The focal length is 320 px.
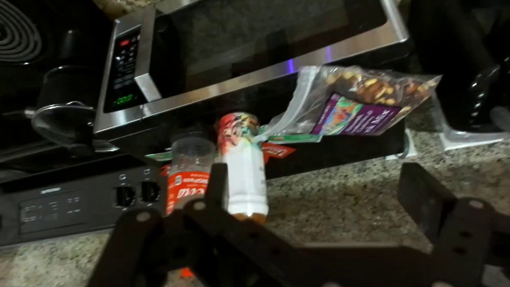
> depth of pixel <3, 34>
Approximately 23.6 inches
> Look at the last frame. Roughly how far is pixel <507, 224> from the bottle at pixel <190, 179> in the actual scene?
Approximately 14.2 inches
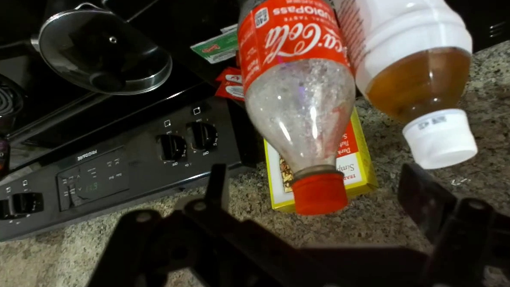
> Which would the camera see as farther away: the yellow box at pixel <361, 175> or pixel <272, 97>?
The yellow box at pixel <361, 175>
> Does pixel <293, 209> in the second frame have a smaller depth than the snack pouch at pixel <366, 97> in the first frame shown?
No
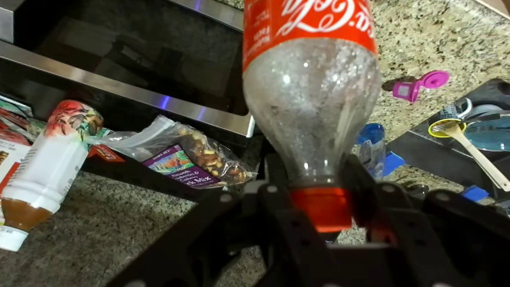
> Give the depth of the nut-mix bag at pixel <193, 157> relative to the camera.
Approximately 17.6 inches
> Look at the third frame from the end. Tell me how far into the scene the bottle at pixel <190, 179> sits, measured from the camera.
Approximately 16.8 inches
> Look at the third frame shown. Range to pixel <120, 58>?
Approximately 19.1 inches
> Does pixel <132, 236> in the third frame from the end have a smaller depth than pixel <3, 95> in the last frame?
Yes
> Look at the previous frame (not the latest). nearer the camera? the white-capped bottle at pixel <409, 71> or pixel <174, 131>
The white-capped bottle at pixel <409, 71>
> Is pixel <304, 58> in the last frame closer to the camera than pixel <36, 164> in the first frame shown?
Yes
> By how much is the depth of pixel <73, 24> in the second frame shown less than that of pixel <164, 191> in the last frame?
9.4 inches
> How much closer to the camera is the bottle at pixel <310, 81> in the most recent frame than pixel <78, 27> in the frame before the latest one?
13.2 inches
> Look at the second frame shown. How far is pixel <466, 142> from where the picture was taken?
Approximately 6.3 inches
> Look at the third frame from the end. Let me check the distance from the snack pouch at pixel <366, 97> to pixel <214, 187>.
Approximately 11.9 inches
